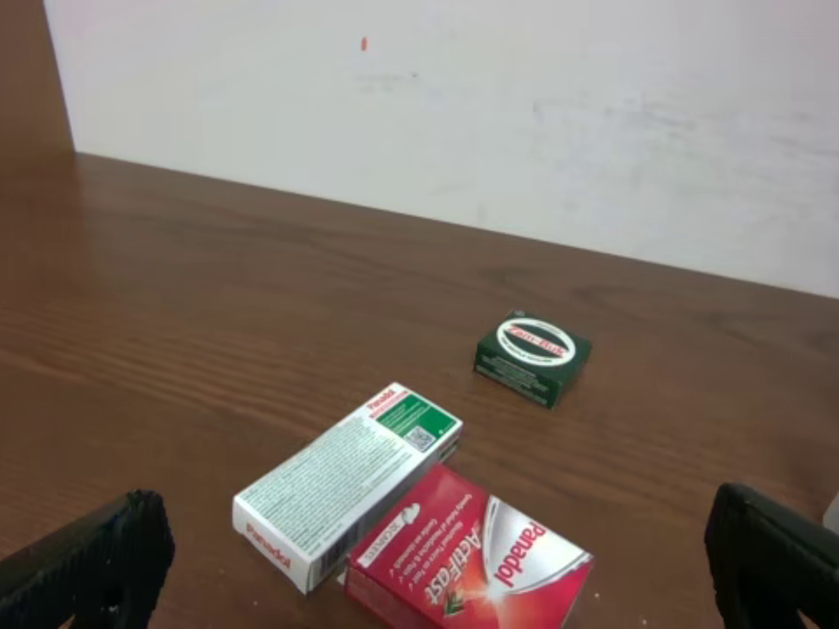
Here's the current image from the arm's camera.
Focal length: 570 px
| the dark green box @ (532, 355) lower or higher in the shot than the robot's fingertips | Higher |
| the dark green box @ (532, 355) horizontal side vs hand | Right |
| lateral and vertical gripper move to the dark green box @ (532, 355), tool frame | 0.072 meters to the right, 0.121 meters down |
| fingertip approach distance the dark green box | 0.264 meters |
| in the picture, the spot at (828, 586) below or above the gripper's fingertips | Below |
